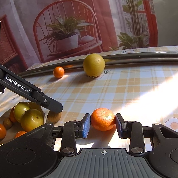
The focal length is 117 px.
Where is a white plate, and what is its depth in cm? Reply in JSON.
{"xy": [9, 137], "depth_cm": 18.1}
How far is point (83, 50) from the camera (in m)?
0.729
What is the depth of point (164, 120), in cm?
15.2
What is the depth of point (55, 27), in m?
0.596
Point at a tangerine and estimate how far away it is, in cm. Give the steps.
Location: (103, 119)
Endpoints: (103, 107), (103, 131)
Size in pixels = 131 - 107 = 24 px
Real size ~ 3.0 cm
Distance = focal length * real size / size in pixels = 117 * 3.0 / 24 = 14.6 cm
